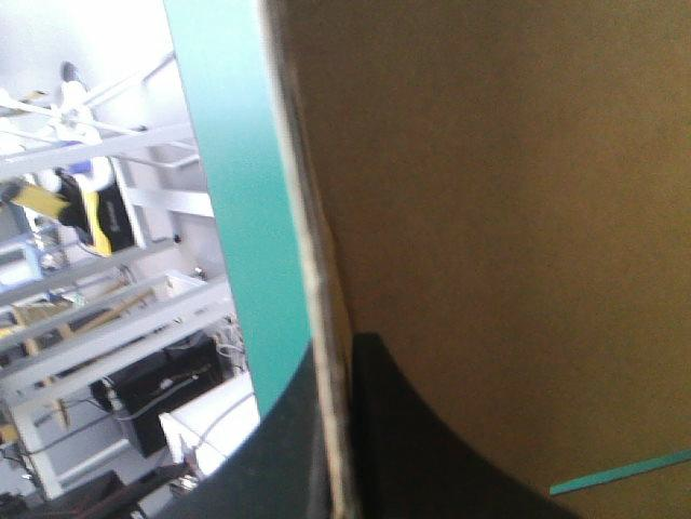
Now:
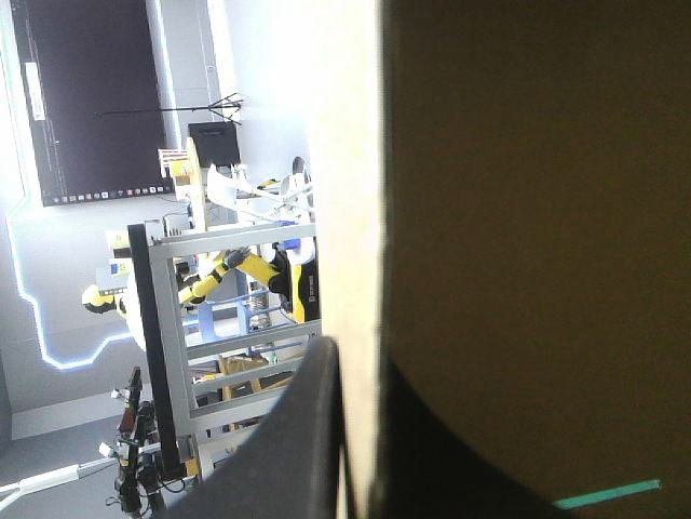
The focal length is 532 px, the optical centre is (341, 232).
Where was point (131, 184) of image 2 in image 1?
out of view
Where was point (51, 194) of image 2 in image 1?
out of view
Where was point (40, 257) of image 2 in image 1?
out of view
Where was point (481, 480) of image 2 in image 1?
on the gripper
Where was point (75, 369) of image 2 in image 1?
out of view
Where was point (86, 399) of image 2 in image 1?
out of view
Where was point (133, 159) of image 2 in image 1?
out of view
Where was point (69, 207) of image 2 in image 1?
out of view
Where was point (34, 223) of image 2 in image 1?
out of view
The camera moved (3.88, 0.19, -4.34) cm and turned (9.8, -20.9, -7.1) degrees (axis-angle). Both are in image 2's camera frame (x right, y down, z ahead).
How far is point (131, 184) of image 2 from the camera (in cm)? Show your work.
Same point in image 1: out of view, so can't triangulate
Depth ≈ 408.6 cm
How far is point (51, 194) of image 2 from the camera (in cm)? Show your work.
Same point in image 1: out of view, so can't triangulate
Depth ≈ 396.1 cm
